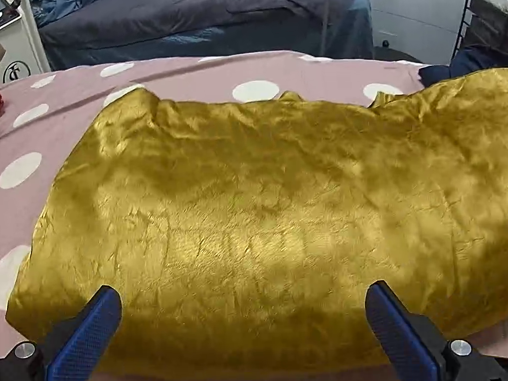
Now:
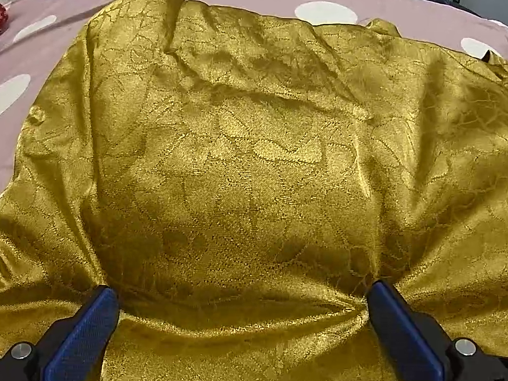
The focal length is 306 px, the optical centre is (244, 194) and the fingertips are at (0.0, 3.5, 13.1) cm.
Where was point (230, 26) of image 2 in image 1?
[189, 115]
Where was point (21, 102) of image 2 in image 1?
[39, 173]
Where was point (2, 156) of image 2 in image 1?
[32, 213]
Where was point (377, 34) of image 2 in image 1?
[285, 102]
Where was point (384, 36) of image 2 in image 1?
[290, 103]
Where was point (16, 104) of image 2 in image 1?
[34, 175]
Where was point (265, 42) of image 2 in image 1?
[212, 122]
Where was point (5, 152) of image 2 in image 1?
[35, 210]
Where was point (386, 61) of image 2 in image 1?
[290, 121]
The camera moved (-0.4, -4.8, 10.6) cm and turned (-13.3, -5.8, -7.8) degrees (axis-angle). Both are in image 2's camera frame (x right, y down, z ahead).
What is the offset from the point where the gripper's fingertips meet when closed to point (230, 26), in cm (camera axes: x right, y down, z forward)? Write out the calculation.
Same point in image 1: (189, 115)
Lens distortion: too large to triangulate
Depth by eye ≈ 13.7 cm
Right of the camera ≈ -0.7 cm
Down from the camera ≈ -8.5 cm
Offset = (right, down, depth) - fingertips = (-0.7, -8.5, 13.7) - (0.0, 3.5, 13.1) = (-0.7, -12.0, 0.6) cm
Between the fingers? no
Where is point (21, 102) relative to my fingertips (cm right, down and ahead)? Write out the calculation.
Same point in image 1: (39, 173)
Lens distortion: too large to triangulate
Depth by eye ≈ 22.8 cm
Right of the camera ≈ -21.6 cm
Down from the camera ≈ -9.0 cm
Offset = (right, down, depth) - fingertips = (-21.6, -9.0, 22.8) - (0.0, 3.5, 13.1) = (-21.6, -12.5, 9.7) cm
Between the fingers? no
